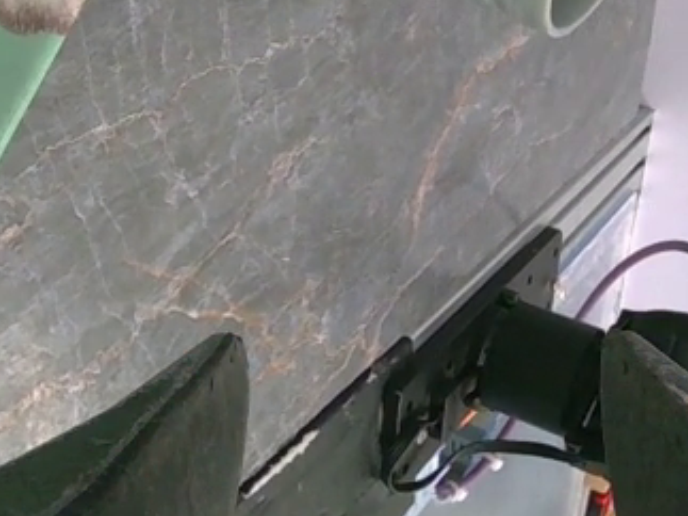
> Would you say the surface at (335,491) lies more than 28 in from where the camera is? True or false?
False
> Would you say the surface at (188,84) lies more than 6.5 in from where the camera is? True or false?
True
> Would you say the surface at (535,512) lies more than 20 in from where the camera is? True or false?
True
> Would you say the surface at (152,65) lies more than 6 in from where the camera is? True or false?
True
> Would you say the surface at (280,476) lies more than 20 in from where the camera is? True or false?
False
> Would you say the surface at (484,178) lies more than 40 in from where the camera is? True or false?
False
